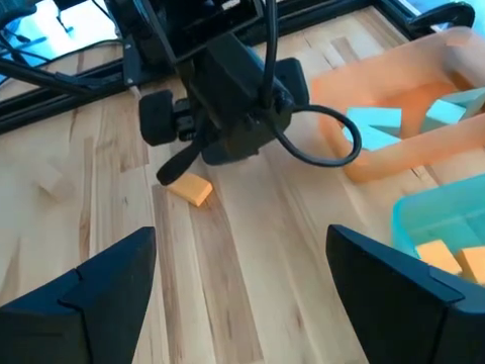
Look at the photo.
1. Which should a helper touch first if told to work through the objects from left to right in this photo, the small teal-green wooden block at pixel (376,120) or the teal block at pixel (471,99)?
the small teal-green wooden block
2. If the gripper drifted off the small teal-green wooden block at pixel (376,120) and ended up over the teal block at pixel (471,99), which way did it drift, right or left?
right
